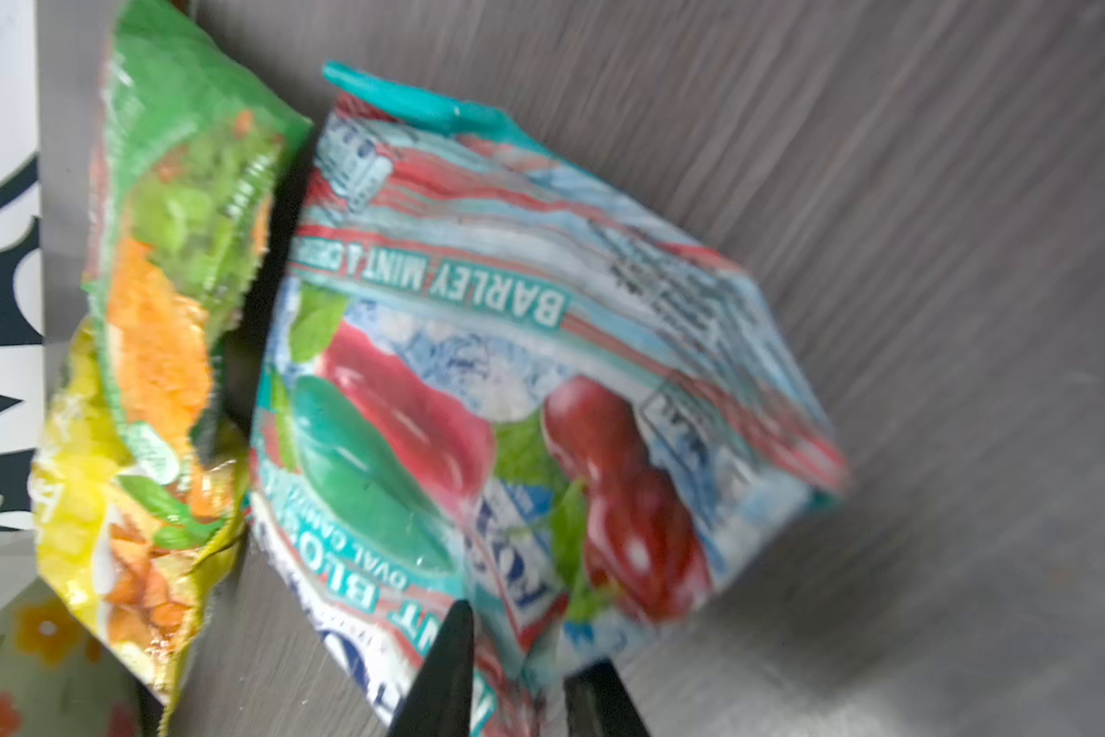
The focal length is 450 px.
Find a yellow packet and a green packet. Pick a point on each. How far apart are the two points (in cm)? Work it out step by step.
Yellow packet: at (106, 526), depth ≈ 18.1 cm
Green packet: at (182, 247), depth ≈ 11.6 cm
Gap in the image plane ≈ 11.8 cm
Depth gap = 18.1 - 11.6 = 6.5 cm
Total distance = √(gap in the image plane² + depth gap²) = √(11.8² + 6.5²) = 13.5 cm
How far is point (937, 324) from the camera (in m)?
0.07
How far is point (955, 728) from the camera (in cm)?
7.2
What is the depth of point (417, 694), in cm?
7.0
